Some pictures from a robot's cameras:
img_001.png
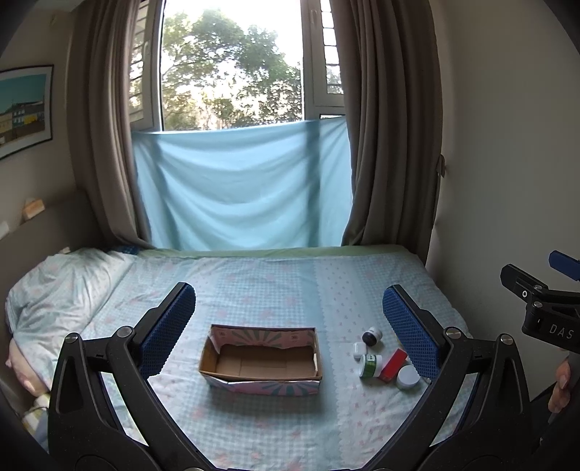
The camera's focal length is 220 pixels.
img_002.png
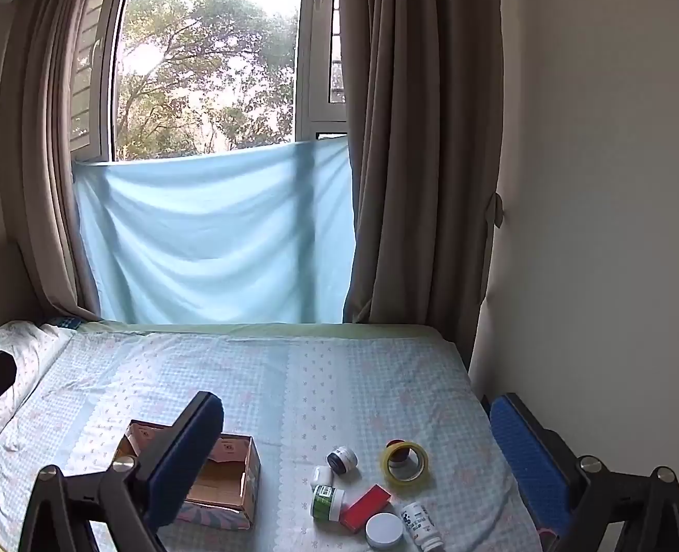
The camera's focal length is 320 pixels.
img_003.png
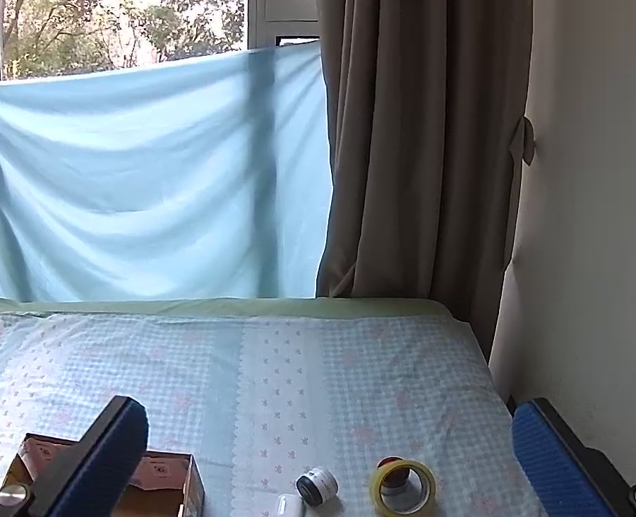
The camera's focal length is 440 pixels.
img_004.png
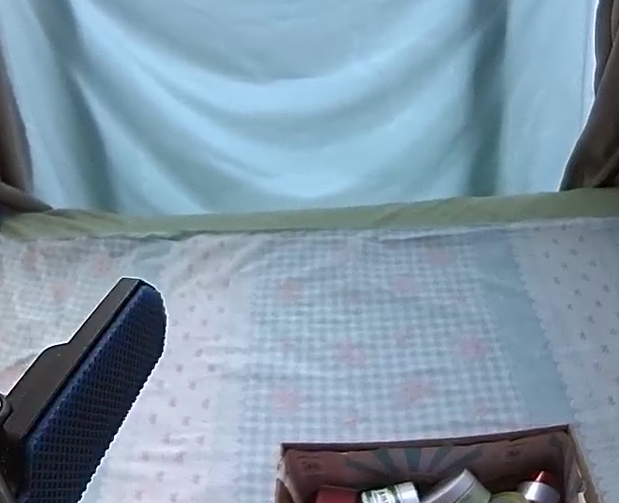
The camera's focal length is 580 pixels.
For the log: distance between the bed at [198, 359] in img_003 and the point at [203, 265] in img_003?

45.9cm.

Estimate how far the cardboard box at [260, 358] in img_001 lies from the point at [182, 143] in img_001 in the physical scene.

113.6cm.

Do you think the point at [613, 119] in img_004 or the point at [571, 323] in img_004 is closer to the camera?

The point at [571, 323] in img_004.

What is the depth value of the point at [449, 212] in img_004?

102.9cm.

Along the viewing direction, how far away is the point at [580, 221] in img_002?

56.5cm.

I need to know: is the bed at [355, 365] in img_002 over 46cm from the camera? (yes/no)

Yes.

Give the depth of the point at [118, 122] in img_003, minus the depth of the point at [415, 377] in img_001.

66.9cm.

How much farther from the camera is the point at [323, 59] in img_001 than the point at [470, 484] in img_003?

32.5cm.

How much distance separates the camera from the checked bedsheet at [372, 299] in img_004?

89.1cm.

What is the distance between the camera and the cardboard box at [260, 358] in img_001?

58.7cm.

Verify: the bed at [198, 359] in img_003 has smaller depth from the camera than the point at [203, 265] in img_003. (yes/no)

Yes.

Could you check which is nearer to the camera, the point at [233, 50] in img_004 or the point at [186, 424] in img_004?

The point at [186, 424] in img_004.

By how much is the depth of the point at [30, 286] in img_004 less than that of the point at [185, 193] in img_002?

15.8cm.

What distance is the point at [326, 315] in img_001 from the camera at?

74.0cm.

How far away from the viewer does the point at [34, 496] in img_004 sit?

7.9cm.

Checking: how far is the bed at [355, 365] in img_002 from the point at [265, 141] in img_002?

87.4cm.

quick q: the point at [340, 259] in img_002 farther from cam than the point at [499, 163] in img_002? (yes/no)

Yes.

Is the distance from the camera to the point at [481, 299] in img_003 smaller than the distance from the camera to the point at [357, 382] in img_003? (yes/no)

No.

